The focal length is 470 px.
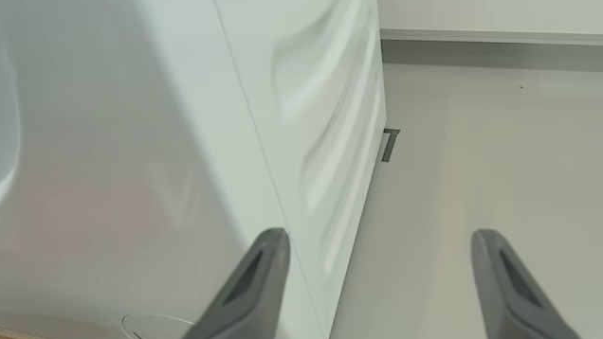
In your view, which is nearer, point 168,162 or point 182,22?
point 182,22

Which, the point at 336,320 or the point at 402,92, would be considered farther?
the point at 402,92

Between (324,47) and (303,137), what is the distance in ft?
0.355

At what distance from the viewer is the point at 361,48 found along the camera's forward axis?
1.946 feet

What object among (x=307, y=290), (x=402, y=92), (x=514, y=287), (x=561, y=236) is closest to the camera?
(x=514, y=287)

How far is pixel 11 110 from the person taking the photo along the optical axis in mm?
290

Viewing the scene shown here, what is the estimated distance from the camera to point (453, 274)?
0.550 m

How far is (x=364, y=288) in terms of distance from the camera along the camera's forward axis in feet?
1.827

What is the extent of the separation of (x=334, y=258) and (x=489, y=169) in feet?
1.072

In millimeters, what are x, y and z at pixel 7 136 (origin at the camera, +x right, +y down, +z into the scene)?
(-182, -19, 311)

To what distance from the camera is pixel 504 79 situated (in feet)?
2.811

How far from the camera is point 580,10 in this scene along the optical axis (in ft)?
2.438

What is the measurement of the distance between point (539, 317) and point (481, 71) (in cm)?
88.6

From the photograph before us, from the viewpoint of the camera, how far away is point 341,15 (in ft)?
1.668

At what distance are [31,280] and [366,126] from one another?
1.394ft

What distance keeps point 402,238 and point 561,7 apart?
0.478 meters

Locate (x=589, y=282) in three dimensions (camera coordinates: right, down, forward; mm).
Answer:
(336, 130, 503)

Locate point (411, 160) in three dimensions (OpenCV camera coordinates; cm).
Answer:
(16.7, -1.7, 72.8)

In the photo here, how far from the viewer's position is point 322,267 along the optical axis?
459 mm

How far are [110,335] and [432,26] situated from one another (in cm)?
69.6

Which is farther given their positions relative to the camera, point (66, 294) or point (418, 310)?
point (418, 310)

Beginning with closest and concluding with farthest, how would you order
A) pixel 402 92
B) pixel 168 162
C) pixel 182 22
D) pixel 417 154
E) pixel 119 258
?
pixel 182 22
pixel 168 162
pixel 119 258
pixel 417 154
pixel 402 92

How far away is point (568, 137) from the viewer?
2.302ft
